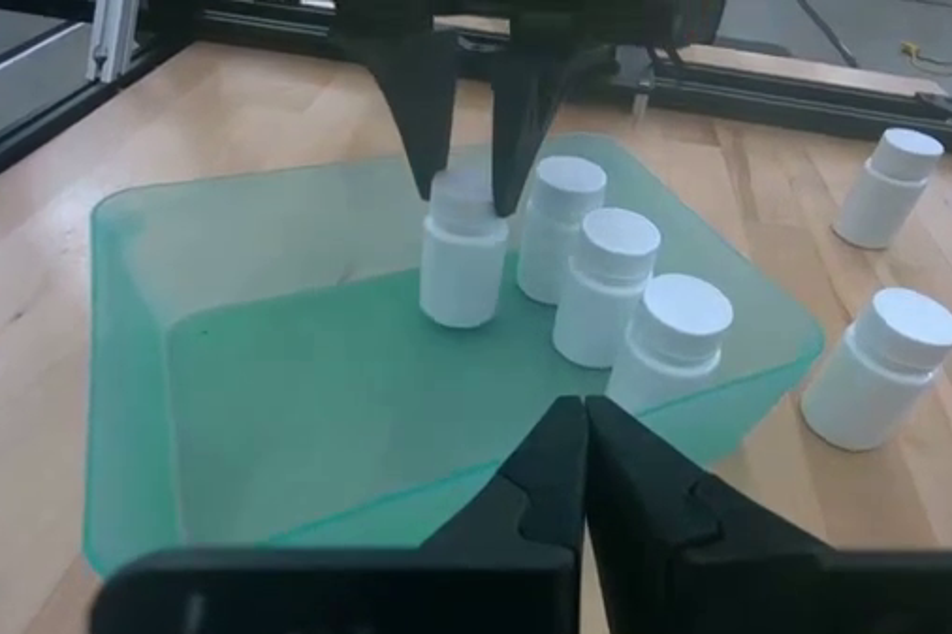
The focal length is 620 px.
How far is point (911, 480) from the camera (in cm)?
28.0
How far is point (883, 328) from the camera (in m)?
0.25
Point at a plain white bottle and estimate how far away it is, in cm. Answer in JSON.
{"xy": [883, 365], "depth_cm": 25.7}
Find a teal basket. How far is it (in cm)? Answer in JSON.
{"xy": [309, 420], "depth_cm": 26.6}
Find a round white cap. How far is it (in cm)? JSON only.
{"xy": [907, 330], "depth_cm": 24.7}
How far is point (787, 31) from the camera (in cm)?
333.0
